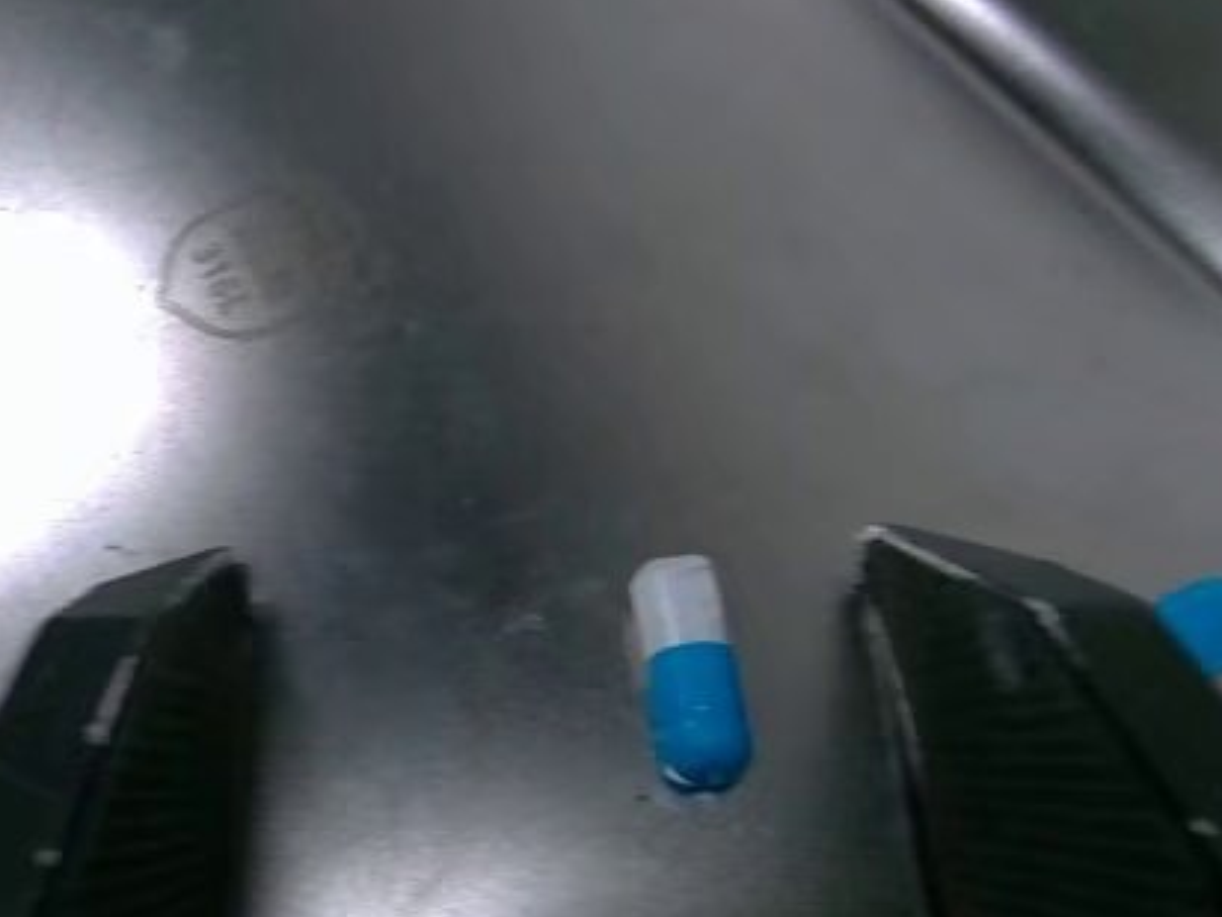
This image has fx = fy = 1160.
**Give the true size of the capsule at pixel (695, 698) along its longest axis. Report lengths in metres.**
Around 0.020 meters

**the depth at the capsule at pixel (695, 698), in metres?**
Around 0.094 meters

